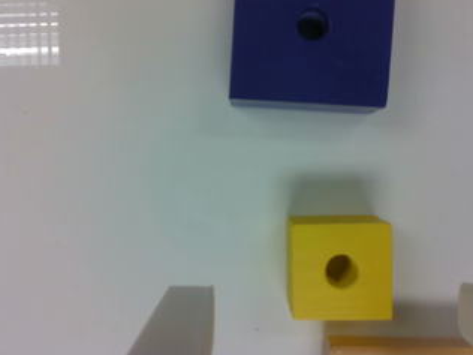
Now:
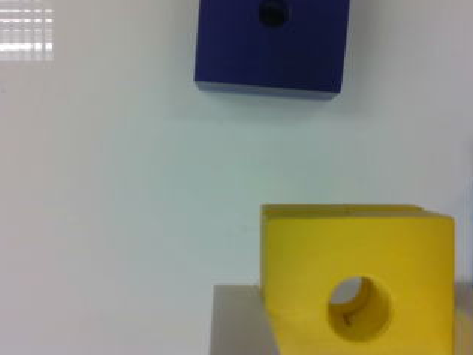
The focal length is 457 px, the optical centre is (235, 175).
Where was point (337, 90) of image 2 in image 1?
[382, 105]
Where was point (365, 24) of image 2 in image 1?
[409, 33]
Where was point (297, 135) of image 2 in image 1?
[336, 152]
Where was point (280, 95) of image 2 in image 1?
[319, 110]
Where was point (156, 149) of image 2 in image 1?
[187, 168]
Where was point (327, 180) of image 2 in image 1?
[368, 199]
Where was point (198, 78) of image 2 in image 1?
[233, 96]
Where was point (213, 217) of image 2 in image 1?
[248, 240]
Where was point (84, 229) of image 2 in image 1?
[114, 254]
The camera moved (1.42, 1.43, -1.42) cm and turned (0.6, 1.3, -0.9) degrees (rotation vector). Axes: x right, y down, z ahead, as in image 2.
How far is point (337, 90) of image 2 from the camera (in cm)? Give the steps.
In image 1: (382, 105)
Lens distortion: small
With the camera's turn undone = (382, 105) rotated by (-0.6, -1.3, 0.9) degrees = (371, 113)
Parallax in x = 371 - 337 = 34 px
Pixels from centre = 371 - 235 = 136 px
Depth = (focal length * move right - pixels from centre * move ahead) / parallax = (457 * 1.42 - 136 * (-1.42)) / 34 = (648.94 - (-193.12)) / 34 = 842.06 / 34 = 24.8 cm
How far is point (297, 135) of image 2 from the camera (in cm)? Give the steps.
In image 1: (336, 152)
Lens distortion: small
With the camera's turn undone = (336, 152) rotated by (-0.6, -1.3, 0.9) degrees = (325, 158)
Parallax in x = 325 - 297 = 28 px
Pixels from centre = 325 - 235 = 90 px
Depth = (focal length * move right - pixels from centre * move ahead) / parallax = (457 * 1.42 - 90 * (-1.42)) / 28 = (648.94 - (-127.8)) / 28 = 776.74 / 28 = 27.7 cm
